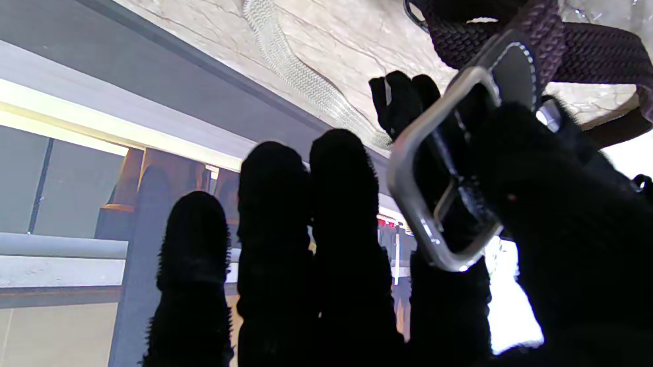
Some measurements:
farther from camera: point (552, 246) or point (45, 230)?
Point (45, 230).
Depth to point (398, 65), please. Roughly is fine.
Approximately 380 mm.
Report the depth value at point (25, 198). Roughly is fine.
Approximately 322 mm.
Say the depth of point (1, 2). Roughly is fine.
Approximately 316 mm.
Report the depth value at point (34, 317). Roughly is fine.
Approximately 322 mm.
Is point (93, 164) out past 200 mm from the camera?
Yes.
